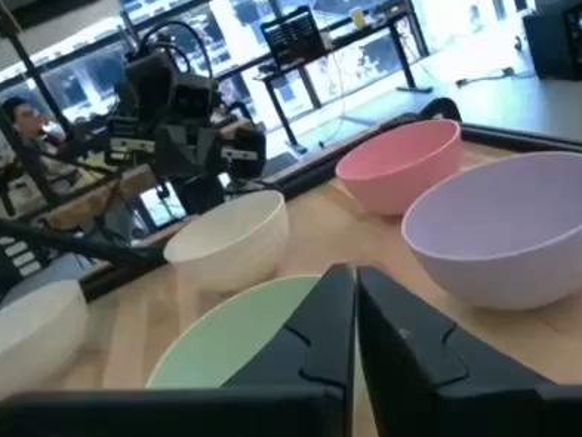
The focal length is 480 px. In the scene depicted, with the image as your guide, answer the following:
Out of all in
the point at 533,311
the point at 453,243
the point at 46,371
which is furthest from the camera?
the point at 46,371

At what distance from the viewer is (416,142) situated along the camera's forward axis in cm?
60.1

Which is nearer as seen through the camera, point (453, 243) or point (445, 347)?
point (445, 347)

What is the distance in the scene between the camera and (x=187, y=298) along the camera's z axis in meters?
0.603

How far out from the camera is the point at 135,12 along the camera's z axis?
3.710 meters

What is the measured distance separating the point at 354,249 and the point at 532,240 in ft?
0.646

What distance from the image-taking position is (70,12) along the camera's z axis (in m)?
3.639

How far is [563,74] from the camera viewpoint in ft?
10.530

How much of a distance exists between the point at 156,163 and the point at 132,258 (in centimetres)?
23.5

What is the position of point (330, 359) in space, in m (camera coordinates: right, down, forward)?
(0.005, 0.019, 0.065)

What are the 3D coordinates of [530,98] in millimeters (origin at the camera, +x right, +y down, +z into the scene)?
(1642, -819, 3164)

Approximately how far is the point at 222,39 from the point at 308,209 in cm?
350.9

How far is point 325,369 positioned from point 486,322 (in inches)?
12.49

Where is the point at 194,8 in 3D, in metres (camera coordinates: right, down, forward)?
(-0.750, -1.650, 3.771)

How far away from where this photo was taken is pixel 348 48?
394.3 cm

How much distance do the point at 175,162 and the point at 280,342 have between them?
19.88 inches

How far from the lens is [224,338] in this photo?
14.22 inches

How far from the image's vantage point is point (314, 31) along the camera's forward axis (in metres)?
3.857

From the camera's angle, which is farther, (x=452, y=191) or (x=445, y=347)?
(x=452, y=191)

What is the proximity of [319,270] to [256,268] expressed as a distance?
6.9cm

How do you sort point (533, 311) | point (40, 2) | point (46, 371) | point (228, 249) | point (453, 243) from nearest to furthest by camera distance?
point (533, 311) < point (453, 243) < point (228, 249) < point (46, 371) < point (40, 2)

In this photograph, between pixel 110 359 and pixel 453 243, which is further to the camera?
pixel 110 359

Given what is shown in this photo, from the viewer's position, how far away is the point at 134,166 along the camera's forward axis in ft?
1.851
